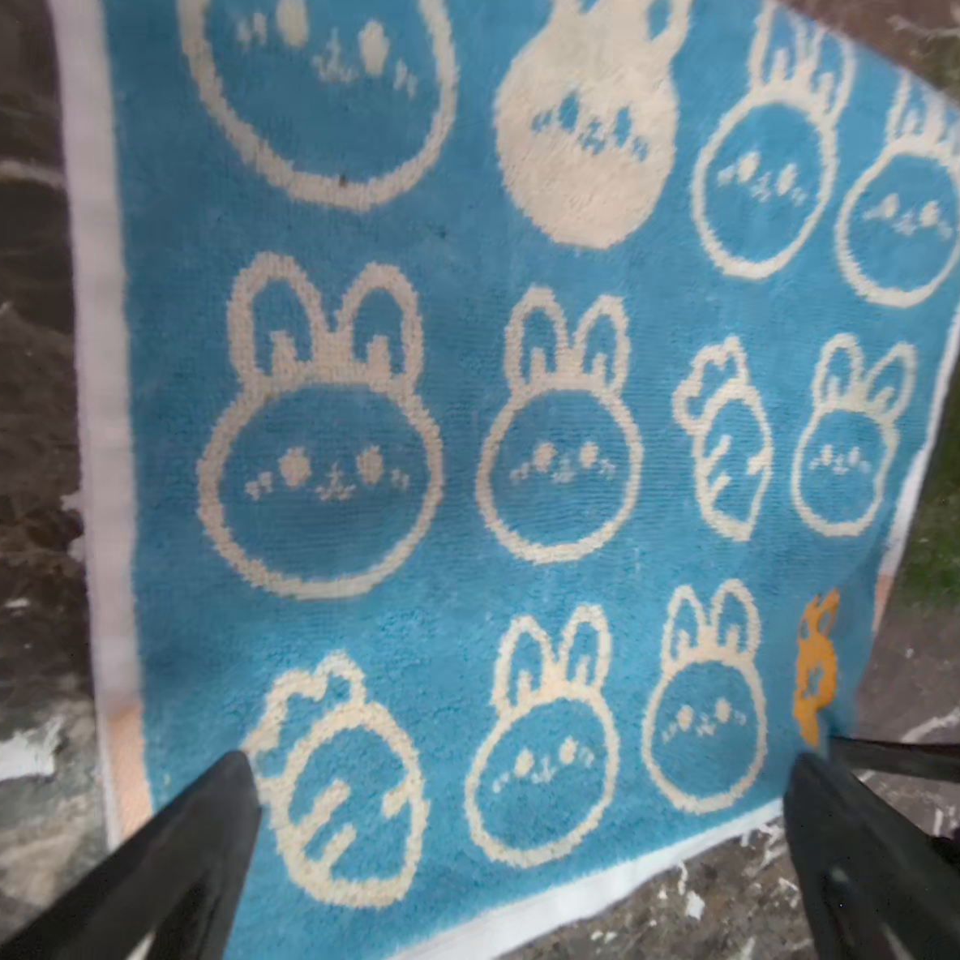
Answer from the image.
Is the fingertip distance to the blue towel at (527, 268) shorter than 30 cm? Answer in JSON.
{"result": true}
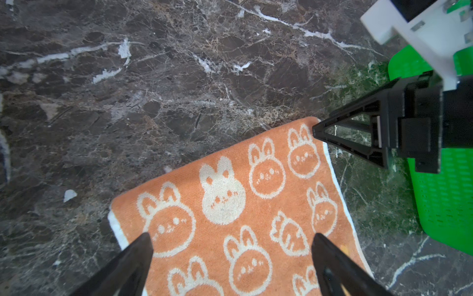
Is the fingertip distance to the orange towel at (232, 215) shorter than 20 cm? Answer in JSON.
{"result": true}
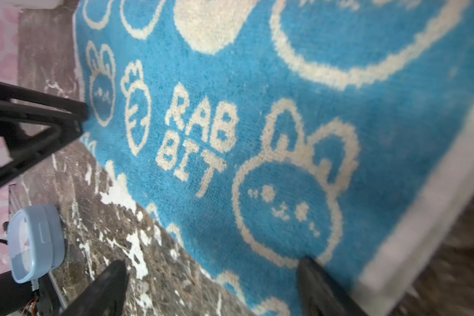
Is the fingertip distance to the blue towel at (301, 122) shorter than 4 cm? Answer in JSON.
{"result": false}
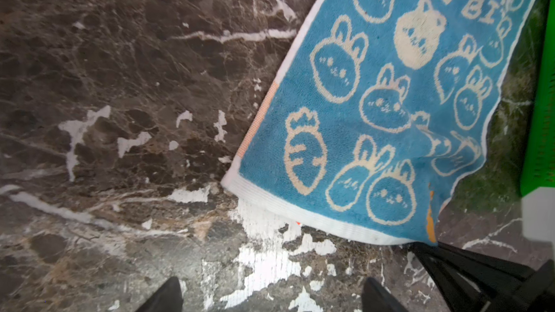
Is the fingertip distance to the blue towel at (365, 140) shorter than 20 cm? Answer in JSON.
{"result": true}
